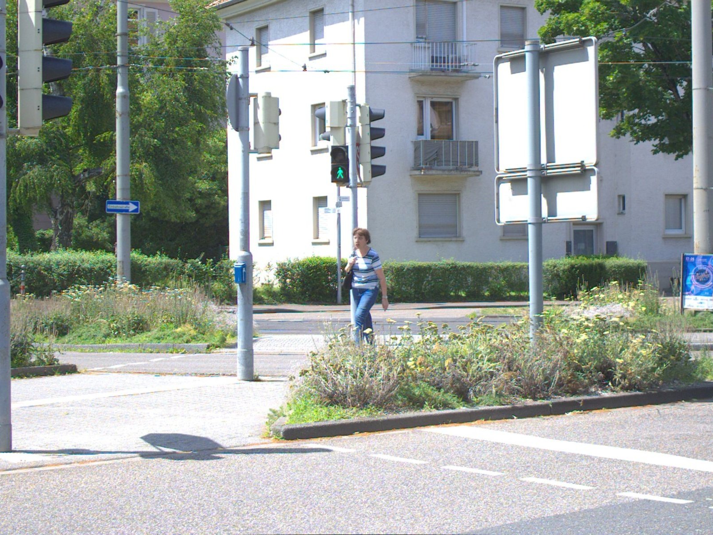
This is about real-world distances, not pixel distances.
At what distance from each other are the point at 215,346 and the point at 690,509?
13236 millimetres

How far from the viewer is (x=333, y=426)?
11639 millimetres

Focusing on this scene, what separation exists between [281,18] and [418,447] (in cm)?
4084

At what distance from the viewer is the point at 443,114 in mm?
46311

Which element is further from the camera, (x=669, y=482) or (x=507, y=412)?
(x=507, y=412)

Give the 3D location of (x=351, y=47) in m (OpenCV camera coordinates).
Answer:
(-0.16, -6.64, 46.50)

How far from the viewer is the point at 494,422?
41.8 feet

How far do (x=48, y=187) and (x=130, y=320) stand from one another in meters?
17.6

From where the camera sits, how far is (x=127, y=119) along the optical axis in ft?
133

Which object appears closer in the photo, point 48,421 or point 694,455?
point 694,455

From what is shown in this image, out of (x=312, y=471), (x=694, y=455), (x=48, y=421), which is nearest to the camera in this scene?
(x=312, y=471)

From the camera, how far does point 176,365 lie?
1820 centimetres

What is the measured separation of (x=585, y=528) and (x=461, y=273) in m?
33.8

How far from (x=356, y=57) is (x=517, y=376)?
33.8 meters

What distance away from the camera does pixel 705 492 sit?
9.26m

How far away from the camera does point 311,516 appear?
8.42 m

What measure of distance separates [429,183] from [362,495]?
37.1 meters

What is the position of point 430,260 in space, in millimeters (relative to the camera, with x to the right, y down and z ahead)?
(2005, -183, 41149)

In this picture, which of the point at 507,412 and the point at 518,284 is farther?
the point at 518,284

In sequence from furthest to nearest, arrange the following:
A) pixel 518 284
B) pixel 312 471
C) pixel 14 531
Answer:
pixel 518 284
pixel 312 471
pixel 14 531

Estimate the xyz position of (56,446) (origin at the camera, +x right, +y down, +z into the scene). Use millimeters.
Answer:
(-2176, 1283, 11062)

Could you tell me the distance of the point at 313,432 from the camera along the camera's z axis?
1150 centimetres

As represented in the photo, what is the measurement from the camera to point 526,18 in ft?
156
